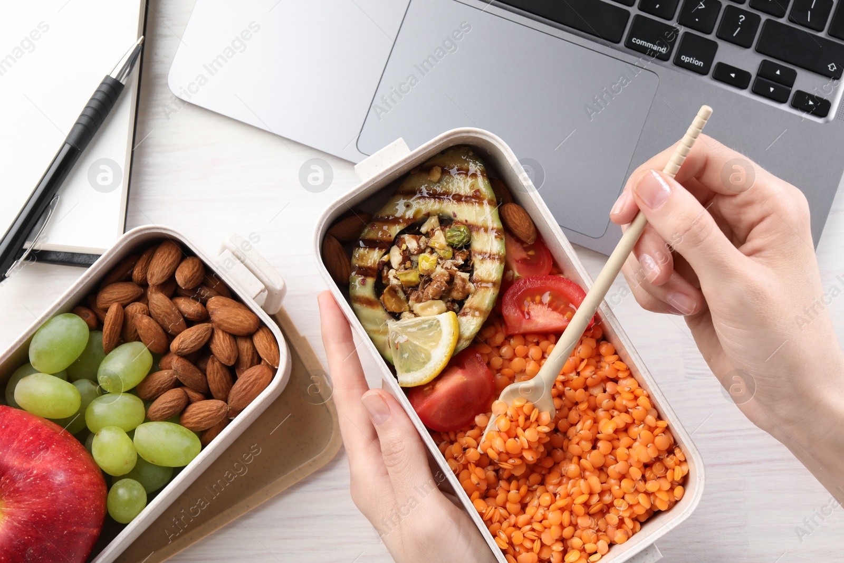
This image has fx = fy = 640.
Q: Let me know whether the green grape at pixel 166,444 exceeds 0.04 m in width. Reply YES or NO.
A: NO
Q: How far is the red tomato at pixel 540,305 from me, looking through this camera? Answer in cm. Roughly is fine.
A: 27 cm
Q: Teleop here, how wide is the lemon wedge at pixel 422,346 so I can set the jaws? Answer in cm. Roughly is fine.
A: 3 cm
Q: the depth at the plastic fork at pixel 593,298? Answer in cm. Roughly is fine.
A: 25 cm
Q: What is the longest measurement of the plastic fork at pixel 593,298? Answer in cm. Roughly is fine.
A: 16 cm
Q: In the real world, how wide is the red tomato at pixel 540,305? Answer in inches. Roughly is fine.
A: 1 in
